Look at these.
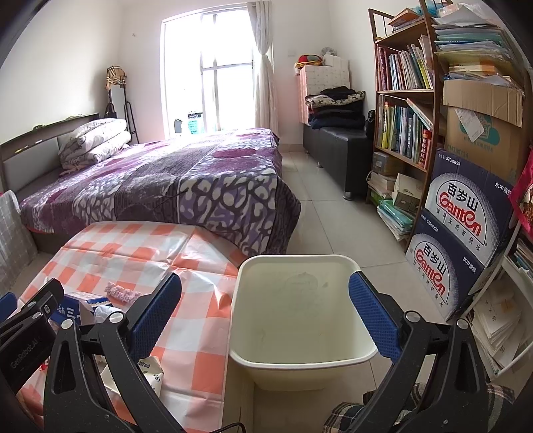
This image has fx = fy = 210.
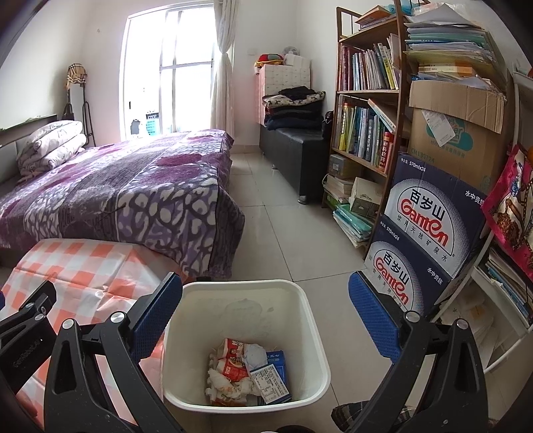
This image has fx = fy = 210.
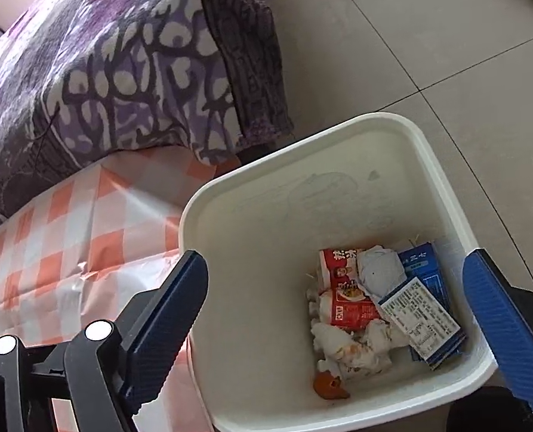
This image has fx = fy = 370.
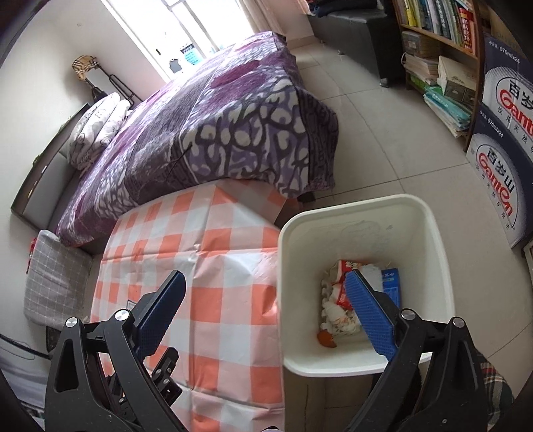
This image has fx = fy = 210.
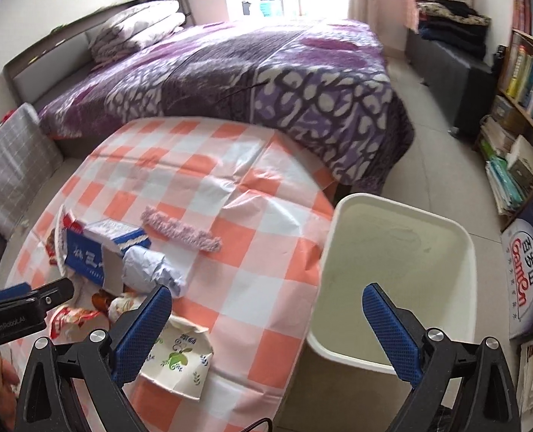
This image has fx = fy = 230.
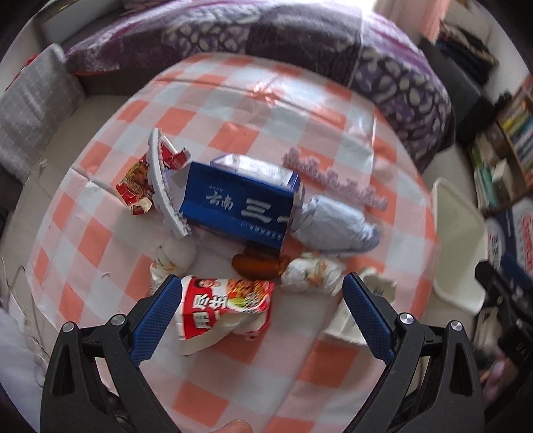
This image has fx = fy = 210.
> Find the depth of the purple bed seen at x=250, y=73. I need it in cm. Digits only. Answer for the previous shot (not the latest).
43.0
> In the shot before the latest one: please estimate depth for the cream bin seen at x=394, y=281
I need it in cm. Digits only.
41.2
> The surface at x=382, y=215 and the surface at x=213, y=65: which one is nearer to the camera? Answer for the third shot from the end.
surface at x=382, y=215
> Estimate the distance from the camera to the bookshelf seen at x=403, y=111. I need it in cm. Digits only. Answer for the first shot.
69.9
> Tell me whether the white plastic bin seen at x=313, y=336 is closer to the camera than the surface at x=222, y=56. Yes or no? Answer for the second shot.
yes
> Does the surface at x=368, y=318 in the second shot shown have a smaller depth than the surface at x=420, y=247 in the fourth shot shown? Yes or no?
yes
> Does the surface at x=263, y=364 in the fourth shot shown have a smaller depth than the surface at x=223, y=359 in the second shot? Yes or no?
yes
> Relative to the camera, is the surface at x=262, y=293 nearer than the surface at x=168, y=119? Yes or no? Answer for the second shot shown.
yes
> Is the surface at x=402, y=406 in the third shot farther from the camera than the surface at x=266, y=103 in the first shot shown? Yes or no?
no
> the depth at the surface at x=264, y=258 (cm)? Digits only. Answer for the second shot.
79.4
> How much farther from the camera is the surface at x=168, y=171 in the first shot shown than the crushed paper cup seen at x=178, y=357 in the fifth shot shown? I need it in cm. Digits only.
45.5
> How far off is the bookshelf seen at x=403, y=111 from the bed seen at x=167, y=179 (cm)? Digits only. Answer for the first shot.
101.7
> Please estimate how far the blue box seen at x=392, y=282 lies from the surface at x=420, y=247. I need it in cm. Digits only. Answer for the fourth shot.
15.3
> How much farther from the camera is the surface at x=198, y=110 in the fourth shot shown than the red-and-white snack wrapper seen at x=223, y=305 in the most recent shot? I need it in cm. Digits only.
32.0
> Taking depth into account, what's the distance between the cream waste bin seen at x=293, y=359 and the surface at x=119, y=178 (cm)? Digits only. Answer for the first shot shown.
81.0
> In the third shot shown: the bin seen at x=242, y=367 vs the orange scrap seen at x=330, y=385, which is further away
orange scrap
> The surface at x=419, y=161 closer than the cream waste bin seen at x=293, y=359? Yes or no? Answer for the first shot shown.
no
